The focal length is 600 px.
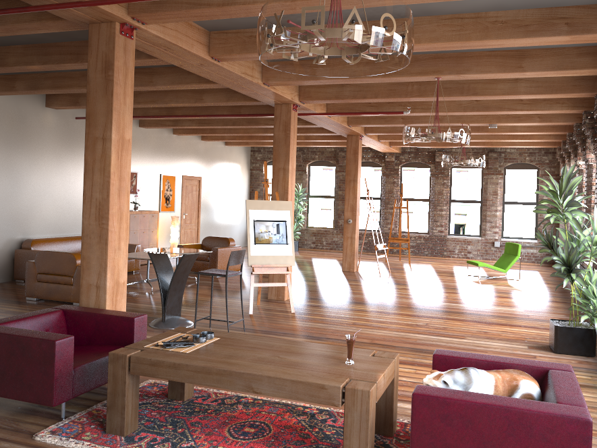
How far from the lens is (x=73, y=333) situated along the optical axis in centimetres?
504

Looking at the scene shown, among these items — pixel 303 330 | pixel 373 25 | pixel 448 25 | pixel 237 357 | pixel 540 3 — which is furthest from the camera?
pixel 303 330

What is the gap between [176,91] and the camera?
32.6 feet

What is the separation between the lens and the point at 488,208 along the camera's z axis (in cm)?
1714

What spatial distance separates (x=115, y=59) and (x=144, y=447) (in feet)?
10.4

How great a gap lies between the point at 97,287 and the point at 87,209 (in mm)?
686

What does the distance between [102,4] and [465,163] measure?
794 centimetres

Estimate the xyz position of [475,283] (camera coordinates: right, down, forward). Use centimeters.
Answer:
(363, 122, 1231)

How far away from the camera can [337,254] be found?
58.9 feet

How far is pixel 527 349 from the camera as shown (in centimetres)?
682

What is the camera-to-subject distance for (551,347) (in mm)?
6827

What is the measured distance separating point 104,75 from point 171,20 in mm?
759

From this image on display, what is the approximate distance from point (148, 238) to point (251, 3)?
9.58m

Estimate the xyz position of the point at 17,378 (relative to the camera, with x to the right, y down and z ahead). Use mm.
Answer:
(-1925, 1053, 4116)

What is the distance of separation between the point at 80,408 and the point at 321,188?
49.0ft

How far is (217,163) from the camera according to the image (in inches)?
684

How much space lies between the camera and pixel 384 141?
14924 mm

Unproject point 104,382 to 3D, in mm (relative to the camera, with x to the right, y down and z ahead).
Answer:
(-1454, 1187, 4508)

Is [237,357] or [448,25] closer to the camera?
[237,357]

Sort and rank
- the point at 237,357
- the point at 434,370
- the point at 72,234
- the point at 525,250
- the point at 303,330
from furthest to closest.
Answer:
the point at 525,250, the point at 72,234, the point at 303,330, the point at 237,357, the point at 434,370

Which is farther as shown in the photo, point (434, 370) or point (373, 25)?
point (434, 370)

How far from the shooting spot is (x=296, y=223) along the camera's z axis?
1847 centimetres
